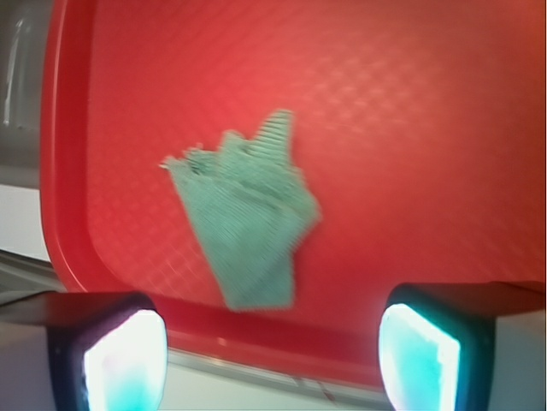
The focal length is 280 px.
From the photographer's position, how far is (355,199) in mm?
152

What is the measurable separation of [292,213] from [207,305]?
0.08 m

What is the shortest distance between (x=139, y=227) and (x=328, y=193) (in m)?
0.12

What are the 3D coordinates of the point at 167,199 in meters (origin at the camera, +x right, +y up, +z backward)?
(-0.059, 0.006, -0.179)

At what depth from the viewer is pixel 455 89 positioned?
0.14m

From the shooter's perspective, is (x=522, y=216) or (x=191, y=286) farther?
(x=191, y=286)

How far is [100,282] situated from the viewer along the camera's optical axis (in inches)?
7.48

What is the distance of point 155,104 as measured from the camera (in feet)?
0.58

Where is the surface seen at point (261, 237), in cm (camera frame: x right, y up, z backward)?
(0.1, -1.5, -15.6)

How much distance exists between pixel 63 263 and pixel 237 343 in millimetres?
128

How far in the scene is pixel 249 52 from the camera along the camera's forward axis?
158mm

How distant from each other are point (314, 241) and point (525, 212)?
4.41 inches

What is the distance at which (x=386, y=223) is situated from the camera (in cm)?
15.0

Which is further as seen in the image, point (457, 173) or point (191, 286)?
point (191, 286)

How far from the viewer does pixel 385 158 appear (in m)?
0.15

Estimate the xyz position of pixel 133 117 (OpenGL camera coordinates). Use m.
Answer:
(-0.082, 0.060, -0.180)

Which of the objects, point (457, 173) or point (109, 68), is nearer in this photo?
point (457, 173)

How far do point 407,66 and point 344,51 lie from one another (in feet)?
0.11

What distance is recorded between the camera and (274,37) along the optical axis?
6.03 inches

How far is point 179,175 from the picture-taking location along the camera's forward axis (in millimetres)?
172

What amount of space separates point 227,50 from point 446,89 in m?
0.12
